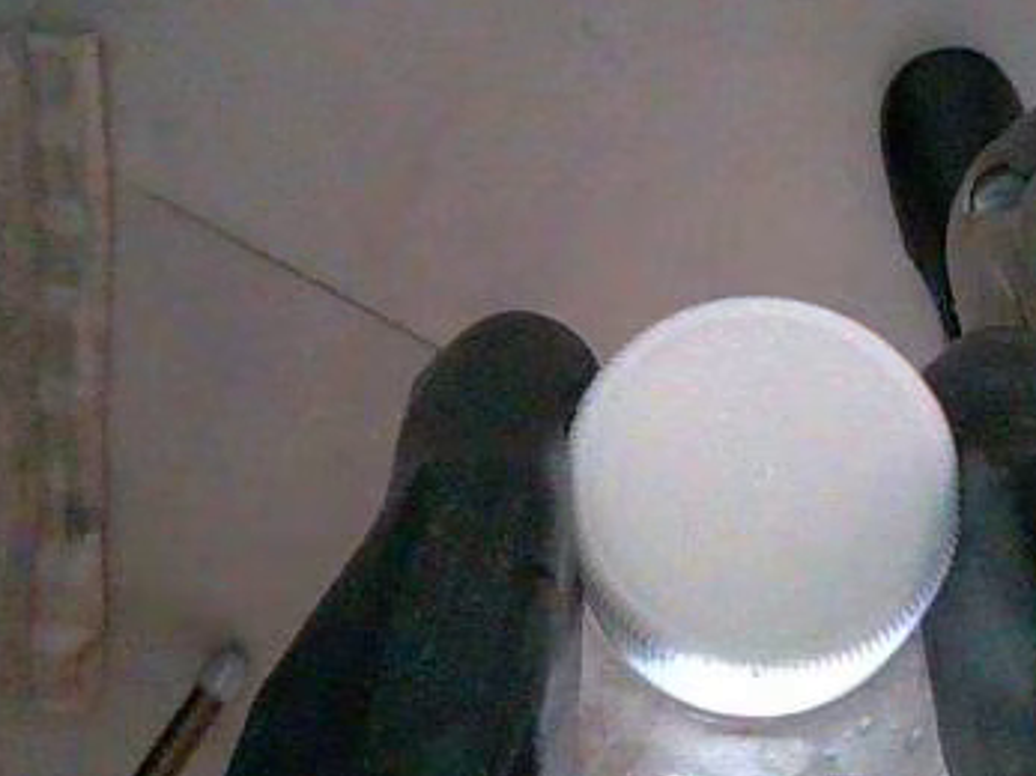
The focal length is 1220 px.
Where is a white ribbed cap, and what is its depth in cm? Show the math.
Position in the image: (759, 449)
Edge pixels: (752, 301), (778, 715)
Apparent size = √((778 - 752)² + (715 - 301)²) = 415 px
Physical size ≈ 3.0 cm
Depth = focal length · physical size / apparent size = 1220 · 3.0 / 415 = 8.8 cm
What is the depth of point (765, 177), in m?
0.622
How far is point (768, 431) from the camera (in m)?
0.086
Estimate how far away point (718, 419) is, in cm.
8.7
